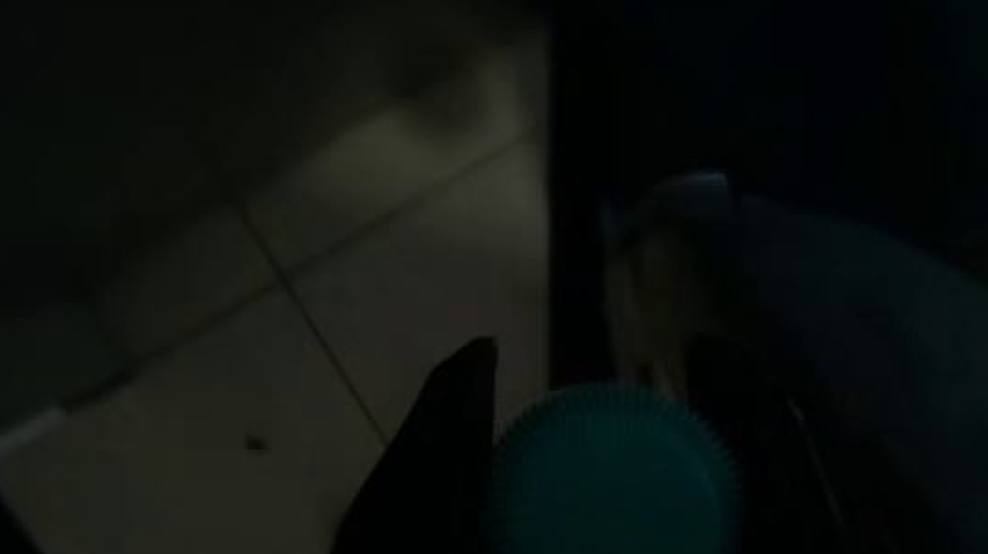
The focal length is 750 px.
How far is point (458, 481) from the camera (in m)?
0.08
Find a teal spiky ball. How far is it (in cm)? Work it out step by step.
Position in the image: (612, 485)
Endpoints: (487, 529), (739, 529)
Size in pixels = 739 - 487 = 252 px
Real size ≈ 2.6 cm
Distance from the camera = focal length · real size / size in pixels = 750 · 2.6 / 252 = 7.7 cm
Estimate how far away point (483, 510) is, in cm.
7.8
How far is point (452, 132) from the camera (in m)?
0.60
